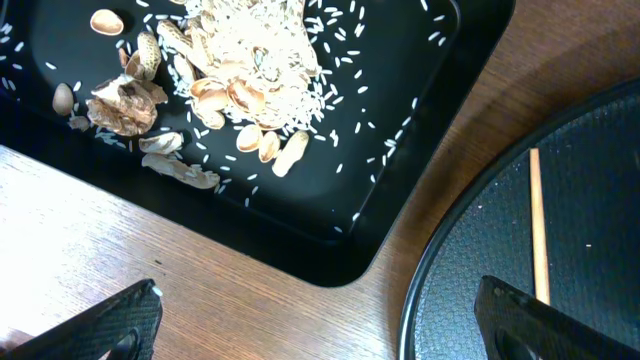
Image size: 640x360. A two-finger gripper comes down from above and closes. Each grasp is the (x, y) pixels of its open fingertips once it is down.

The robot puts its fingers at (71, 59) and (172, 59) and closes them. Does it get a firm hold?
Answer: No

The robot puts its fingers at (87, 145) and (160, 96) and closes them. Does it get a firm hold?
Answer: No

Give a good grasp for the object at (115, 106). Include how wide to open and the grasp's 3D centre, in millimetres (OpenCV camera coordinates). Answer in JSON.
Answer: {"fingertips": [[93, 128], [165, 76]], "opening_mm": 57, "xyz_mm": [-115, -47, 193]}

